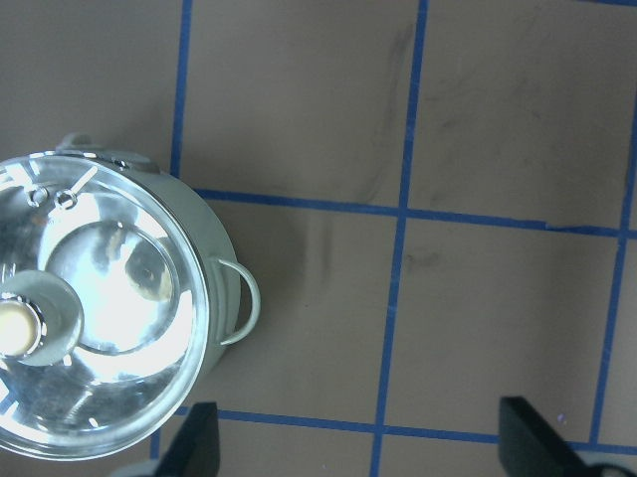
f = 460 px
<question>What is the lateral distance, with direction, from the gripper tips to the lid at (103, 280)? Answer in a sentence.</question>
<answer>Measured sideways from the fingers, the position of the lid at (103, 280) is 21.5 centimetres left.</answer>
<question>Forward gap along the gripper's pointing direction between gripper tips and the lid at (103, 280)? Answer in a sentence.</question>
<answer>The approach depth from the fingertips to the lid at (103, 280) is about 26.9 centimetres.</answer>
